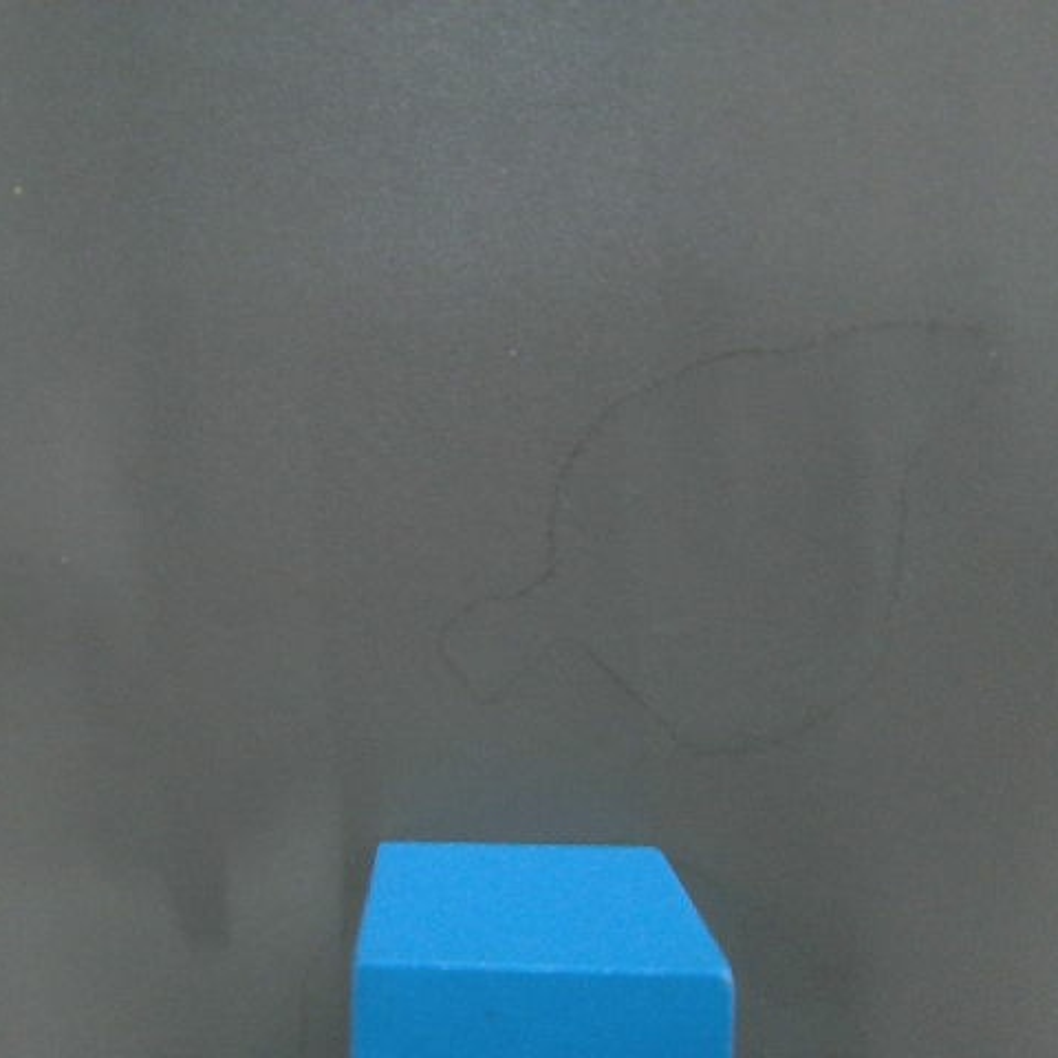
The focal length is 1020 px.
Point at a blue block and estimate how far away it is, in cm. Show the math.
Position in the image: (499, 948)
Edge pixels: (358, 949), (717, 949)
Apparent span = 717 - 358 = 359 px
Physical span ≈ 4.9 cm
Distance from the camera = focal length × physical span / apparent span = 1020 × 4.9 / 359 = 13.9 cm
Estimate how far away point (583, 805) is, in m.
0.18
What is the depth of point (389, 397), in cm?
18.3
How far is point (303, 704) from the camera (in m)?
0.18
